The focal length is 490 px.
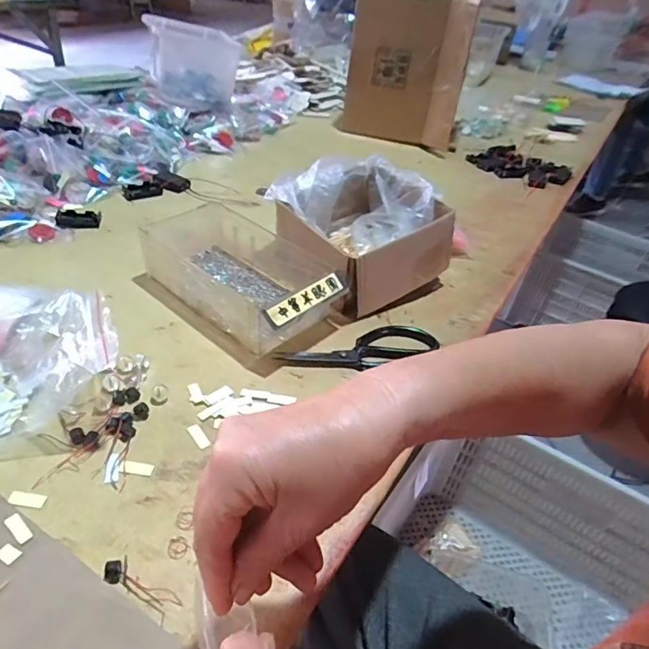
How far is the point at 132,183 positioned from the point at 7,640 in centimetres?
68.4

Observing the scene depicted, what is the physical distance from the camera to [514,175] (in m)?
1.079

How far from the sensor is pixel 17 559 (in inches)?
13.24

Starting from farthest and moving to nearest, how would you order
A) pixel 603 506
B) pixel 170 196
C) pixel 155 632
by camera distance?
1. pixel 603 506
2. pixel 170 196
3. pixel 155 632

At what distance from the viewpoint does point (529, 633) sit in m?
1.017

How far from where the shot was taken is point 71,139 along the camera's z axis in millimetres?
800

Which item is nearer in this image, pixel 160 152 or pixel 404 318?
pixel 404 318

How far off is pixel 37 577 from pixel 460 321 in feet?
1.671

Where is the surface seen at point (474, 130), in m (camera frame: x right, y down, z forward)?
(0.384, -0.498, 1.295)

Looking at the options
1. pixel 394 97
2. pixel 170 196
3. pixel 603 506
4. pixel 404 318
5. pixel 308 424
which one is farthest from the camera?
pixel 394 97

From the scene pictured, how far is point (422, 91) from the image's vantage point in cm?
115.5

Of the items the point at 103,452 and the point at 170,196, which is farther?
the point at 170,196

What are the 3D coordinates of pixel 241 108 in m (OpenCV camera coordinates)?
(-0.184, -0.475, 1.091)

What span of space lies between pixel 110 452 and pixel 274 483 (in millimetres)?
263

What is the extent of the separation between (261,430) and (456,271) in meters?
0.563

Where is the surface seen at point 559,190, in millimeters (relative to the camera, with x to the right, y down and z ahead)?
(479, -273, 1035)

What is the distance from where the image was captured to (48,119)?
0.808 meters

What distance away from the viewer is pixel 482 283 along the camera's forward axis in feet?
2.316

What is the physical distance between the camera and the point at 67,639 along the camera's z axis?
0.302 metres

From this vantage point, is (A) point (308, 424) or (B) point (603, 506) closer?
(A) point (308, 424)

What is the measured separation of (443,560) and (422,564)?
1.640ft

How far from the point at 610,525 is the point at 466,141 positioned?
91.7 cm

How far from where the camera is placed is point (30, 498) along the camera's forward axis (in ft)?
1.227
